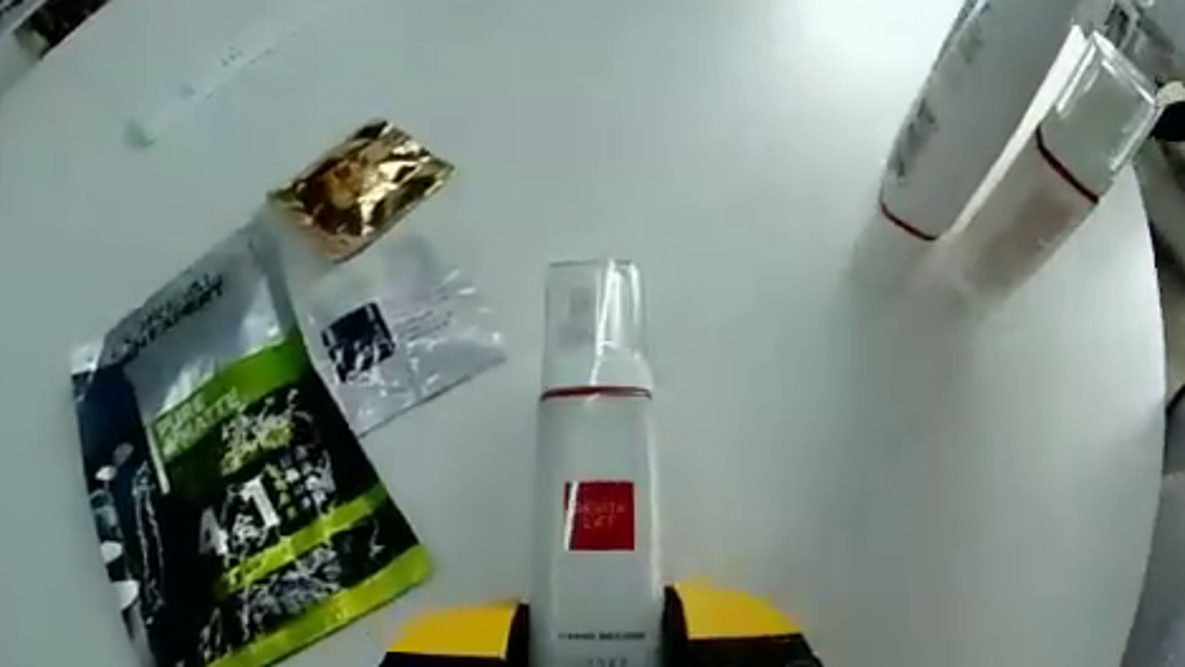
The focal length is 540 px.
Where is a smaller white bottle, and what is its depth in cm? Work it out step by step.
Pixel: (595, 549)
Opposite edges: (536, 509), (655, 509)
Apparent span = 655 − 536 = 119 px
Physical span ≈ 2.4 cm
Distance = focal length × physical span ÷ apparent span = 540 × 2.4 ÷ 119 = 10.9 cm
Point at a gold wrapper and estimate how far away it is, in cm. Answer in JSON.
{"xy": [354, 195], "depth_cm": 20.0}
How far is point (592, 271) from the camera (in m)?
0.133
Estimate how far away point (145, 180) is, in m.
0.222
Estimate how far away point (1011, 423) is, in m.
0.149
